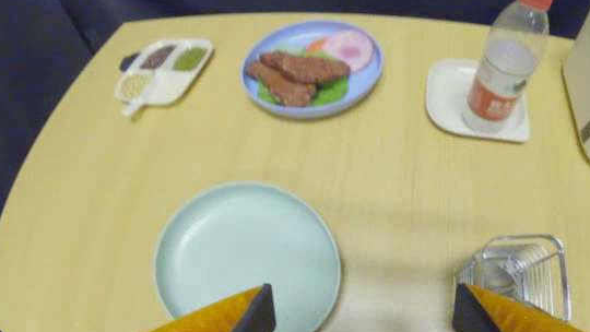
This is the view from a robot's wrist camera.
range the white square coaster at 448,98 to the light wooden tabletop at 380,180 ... 16.1 centimeters
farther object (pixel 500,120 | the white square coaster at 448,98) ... The white square coaster at 448,98
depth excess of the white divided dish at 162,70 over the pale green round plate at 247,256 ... 18.4 centimeters
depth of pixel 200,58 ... 54.4 centimeters
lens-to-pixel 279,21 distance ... 58.9 centimeters
